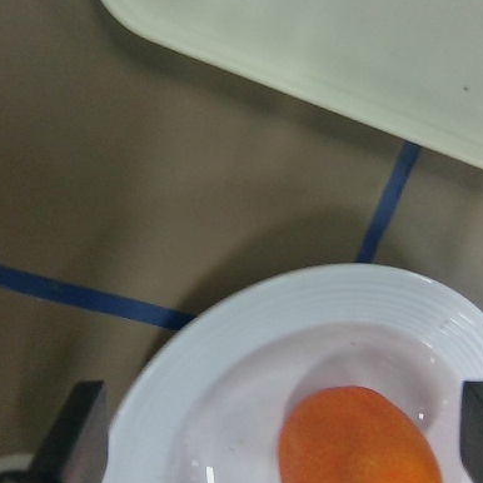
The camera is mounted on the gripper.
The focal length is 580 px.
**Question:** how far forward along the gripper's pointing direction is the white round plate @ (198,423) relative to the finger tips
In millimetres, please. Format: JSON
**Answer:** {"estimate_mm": 105}

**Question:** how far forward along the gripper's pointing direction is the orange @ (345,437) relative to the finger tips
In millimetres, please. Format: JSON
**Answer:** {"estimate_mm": 87}

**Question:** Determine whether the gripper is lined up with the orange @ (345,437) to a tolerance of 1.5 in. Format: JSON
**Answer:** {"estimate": false}

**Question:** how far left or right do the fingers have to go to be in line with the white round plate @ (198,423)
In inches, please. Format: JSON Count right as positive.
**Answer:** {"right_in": -1.2}

